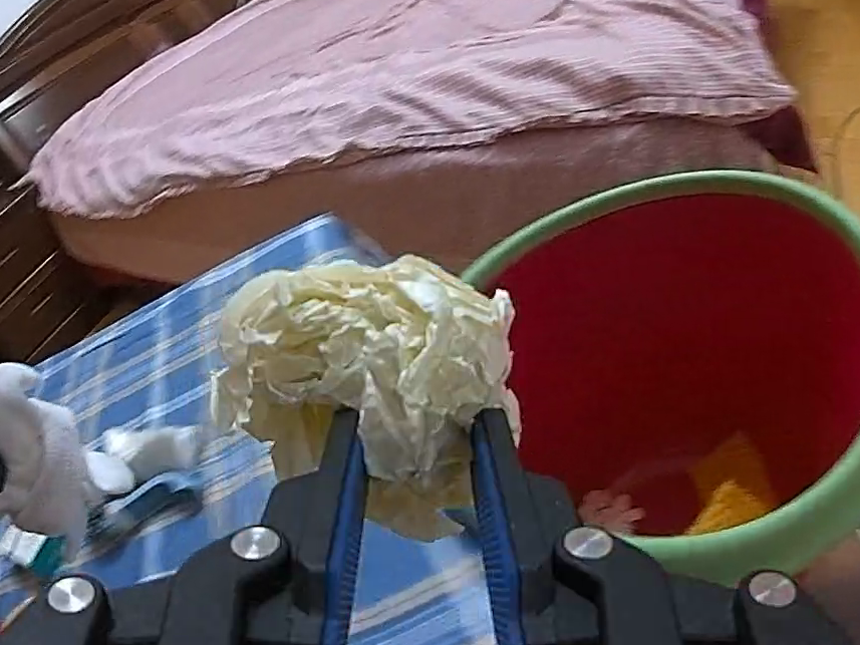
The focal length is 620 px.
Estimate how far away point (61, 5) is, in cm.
193.4
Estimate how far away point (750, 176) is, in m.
0.313
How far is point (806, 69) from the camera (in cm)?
155.9
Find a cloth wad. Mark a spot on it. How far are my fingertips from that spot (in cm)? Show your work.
Where the fingertips would meet: at (420, 443), depth ≈ 12.9 cm
Cloth wad: at (399, 343), depth ≈ 11.2 cm
Ahead = object depth - fingertip depth = 11.2 - 12.9 = -1.7 cm
Right of the fingertips ≈ -0.4 cm
Down from the fingertips ≈ -2.4 cm
Total distance = sqrt(ahead^2 + right^2 + down^2) = sqrt((-1.7)^2 + (-0.4)^2 + (-2.4)^2) = 3.0 cm
